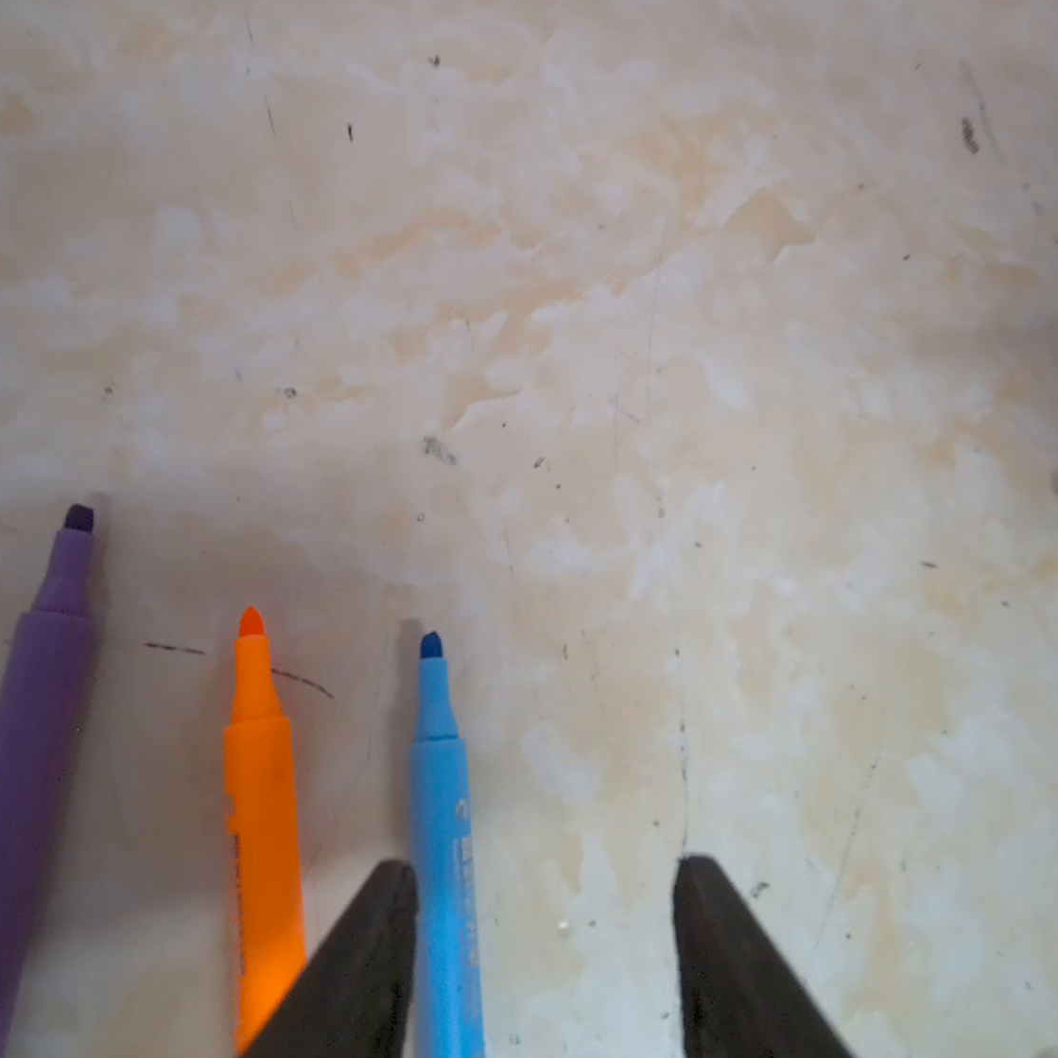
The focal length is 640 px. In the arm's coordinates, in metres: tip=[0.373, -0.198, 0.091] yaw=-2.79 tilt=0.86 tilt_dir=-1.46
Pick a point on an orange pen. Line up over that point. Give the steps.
Orange pen: at (257, 739)
Where the gripper would land: (470, 856)
Offset right in the picture: about -0.052 m
Offset up in the picture: about 0.024 m
Picture right, in the arm's axes = (cos(yaw), sin(yaw)) = (cos(-2.79), sin(-2.79)) = (-0.939, -0.344)
Picture up, in the arm's axes = (-sin(yaw), cos(yaw)) = (0.344, -0.939)
Move = offset right * picture right + offset up * picture up = -0.052 * (-0.939, -0.344) + 0.024 * (0.344, -0.939) = (0.057, -0.005) m
New position = tip + move = (0.373, -0.198) + (0.057, -0.005) = (0.430, -0.203) m
Distance to move = sqrt(0.057^2 + (-0.005)^2) = 0.057 m
Already lined up (within 0.02 m)? 0.057 >= 0.02, so no
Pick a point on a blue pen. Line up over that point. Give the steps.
Blue pen: at (452, 1050)
Where the gripper would land: (470, 856)
Offset right in the picture: about -0.003 m
Offset up in the picture: about -0.037 m
Picture right, in the arm's axes = (cos(yaw), sin(yaw)) = (cos(-2.79), sin(-2.79)) = (-0.939, -0.344)
Picture up, in the arm's axes = (-sin(yaw), cos(yaw)) = (0.344, -0.939)
Move = offset right * picture right + offset up * picture up = -0.003 * (-0.939, -0.344) + (-0.037) * (0.344, -0.939) = (-0.010, 0.036) m
New position = tip + move = (0.373, -0.198) + (-0.010, 0.036) = (0.363, -0.162) m
Distance to move = sqrt((-0.010)^2 + 0.036^2) = 0.037 m
Already lined up (within 0.02 m)? 0.037 >= 0.02, so no
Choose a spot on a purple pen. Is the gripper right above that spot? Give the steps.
Purple pen: at (5, 854)
Where the gripper would land: (470, 856)
Offset right in the picture: about -0.097 m
Offset up in the picture: about 0.003 m
Picture right, in the arm's axes = (cos(yaw), sin(yaw)) = (cos(-2.79), sin(-2.79)) = (-0.939, -0.344)
Picture up, in the arm's axes = (-sin(yaw), cos(yaw)) = (0.344, -0.939)
Move = offset right * picture right + offset up * picture up = -0.097 * (-0.939, -0.344) + 0.003 * (0.344, -0.939) = (0.092, 0.031) m
New position = tip + move = (0.373, -0.198) + (0.092, 0.031) = (0.465, -0.167) m
Distance to move = sqrt(0.092^2 + 0.031^2) = 0.097 m
Lined up (within 0.02 m)? 0.097 >= 0.02, so no
